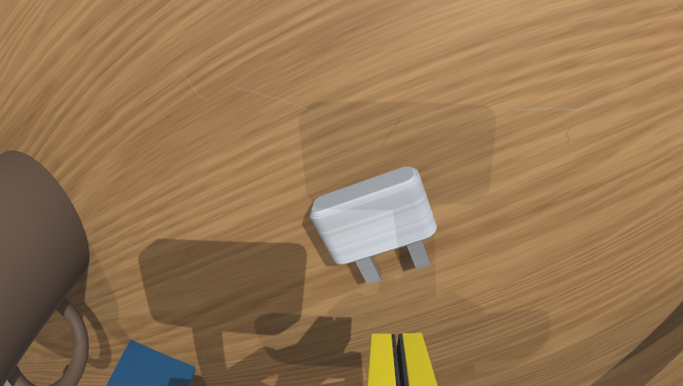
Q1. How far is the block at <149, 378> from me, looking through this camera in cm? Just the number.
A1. 18.5

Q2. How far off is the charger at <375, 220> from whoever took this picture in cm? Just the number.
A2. 12.7

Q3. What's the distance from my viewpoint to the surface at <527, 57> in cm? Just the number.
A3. 11.0

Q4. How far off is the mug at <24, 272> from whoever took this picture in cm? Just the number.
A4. 11.3

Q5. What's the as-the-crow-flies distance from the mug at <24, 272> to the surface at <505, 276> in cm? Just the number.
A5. 22.6

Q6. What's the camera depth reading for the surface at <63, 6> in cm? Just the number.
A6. 10.4

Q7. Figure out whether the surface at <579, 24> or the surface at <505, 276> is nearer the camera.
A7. surface at <579, 24>

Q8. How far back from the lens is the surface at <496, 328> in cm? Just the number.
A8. 17.6

